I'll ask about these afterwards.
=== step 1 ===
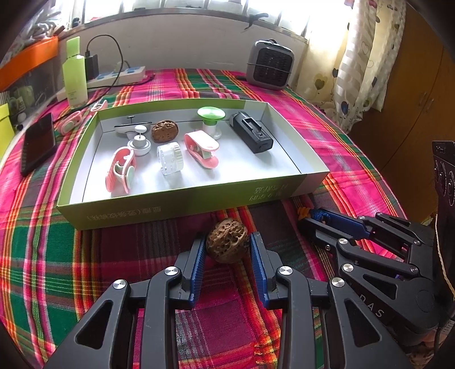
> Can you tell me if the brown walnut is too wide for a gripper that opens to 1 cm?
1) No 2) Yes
2)
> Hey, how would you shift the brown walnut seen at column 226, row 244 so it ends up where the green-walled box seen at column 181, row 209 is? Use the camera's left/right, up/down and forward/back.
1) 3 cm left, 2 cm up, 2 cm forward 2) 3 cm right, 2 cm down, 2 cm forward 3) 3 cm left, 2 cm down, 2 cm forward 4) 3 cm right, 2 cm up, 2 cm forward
1)
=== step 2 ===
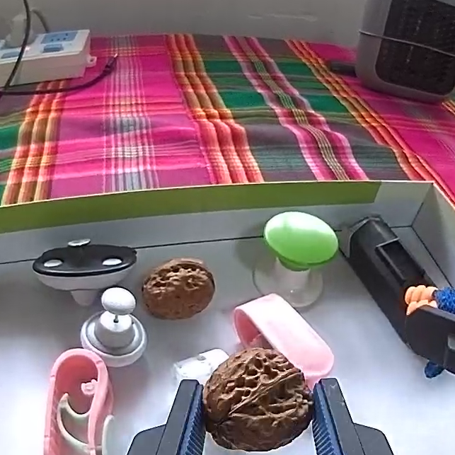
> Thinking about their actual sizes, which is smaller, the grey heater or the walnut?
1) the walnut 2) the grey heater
1)
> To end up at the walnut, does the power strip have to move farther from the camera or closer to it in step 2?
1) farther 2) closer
2)
